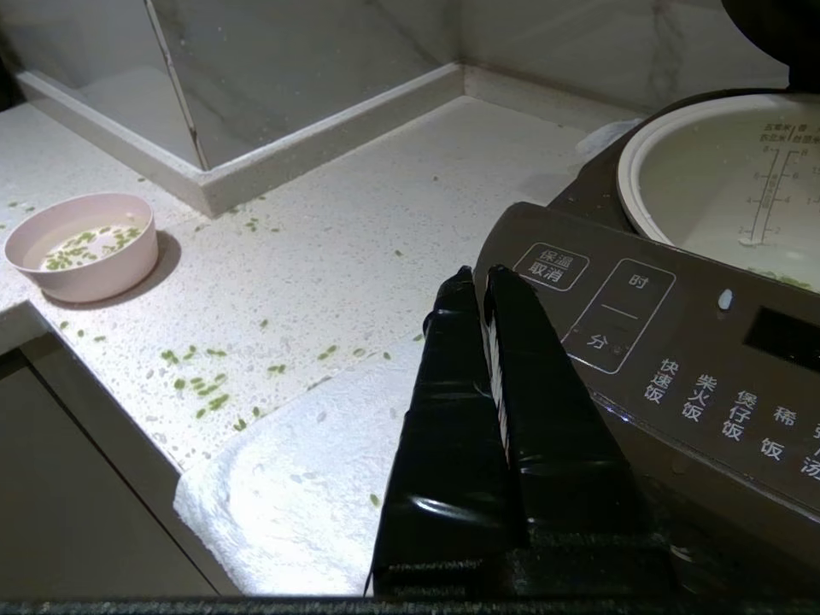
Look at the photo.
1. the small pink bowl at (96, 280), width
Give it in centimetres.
around 12.2 centimetres
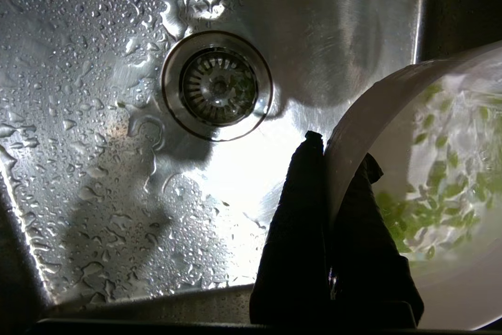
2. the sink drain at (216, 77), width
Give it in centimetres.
around 12.0 centimetres
